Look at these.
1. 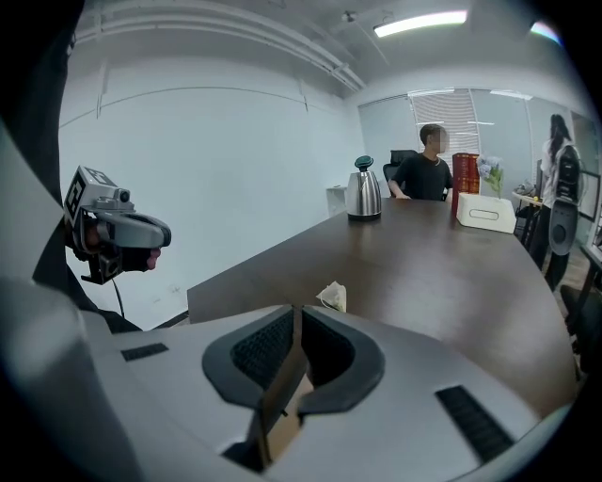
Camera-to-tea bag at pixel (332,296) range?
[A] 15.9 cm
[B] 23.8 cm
B
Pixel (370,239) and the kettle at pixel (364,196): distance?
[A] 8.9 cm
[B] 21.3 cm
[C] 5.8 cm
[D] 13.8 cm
B
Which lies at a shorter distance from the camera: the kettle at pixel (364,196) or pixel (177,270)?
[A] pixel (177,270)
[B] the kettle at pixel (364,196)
B
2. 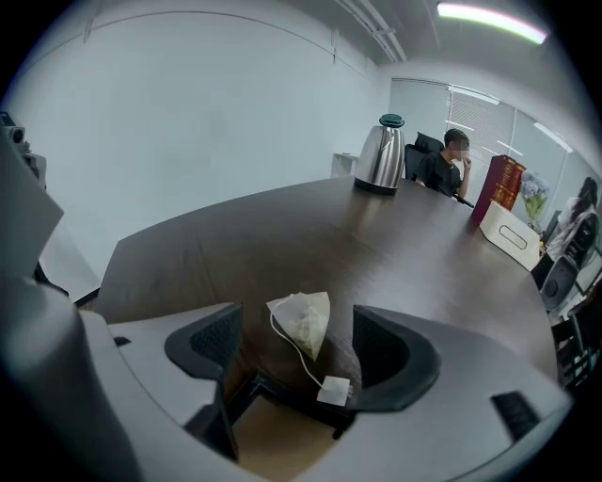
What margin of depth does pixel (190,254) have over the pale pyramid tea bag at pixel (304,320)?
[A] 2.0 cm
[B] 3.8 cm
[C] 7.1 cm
C
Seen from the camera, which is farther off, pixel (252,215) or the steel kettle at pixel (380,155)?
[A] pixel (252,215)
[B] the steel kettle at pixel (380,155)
B
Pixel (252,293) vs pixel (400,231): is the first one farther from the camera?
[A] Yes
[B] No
B
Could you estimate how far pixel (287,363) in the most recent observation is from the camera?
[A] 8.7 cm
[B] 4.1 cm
A
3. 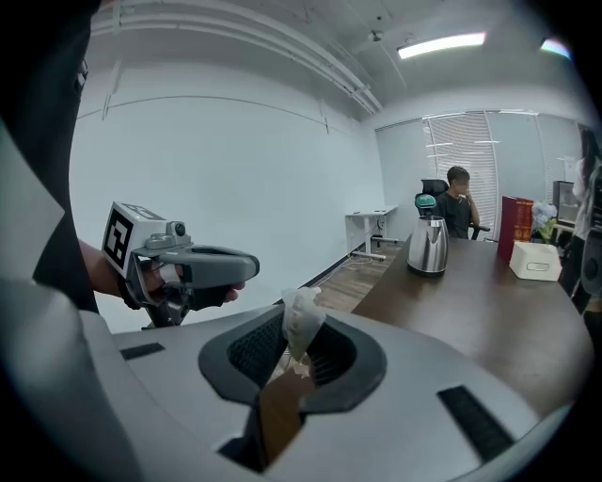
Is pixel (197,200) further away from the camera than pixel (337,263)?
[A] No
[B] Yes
A
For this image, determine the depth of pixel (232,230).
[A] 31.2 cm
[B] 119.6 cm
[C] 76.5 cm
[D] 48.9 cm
B
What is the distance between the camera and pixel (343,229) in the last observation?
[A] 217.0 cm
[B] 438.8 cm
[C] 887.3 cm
A
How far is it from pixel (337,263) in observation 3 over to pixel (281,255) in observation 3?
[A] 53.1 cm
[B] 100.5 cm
B
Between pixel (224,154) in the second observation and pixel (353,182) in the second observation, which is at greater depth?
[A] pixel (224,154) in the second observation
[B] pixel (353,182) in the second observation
A
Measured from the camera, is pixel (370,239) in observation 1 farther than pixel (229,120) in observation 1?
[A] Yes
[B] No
B
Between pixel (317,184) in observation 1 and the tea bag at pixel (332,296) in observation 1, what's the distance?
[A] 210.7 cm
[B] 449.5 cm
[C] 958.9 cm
A
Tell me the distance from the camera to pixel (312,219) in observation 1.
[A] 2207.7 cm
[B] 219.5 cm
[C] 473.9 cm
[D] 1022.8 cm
B
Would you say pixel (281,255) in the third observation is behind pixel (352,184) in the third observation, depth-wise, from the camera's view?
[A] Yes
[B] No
B
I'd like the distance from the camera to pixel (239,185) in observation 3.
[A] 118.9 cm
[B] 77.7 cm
A
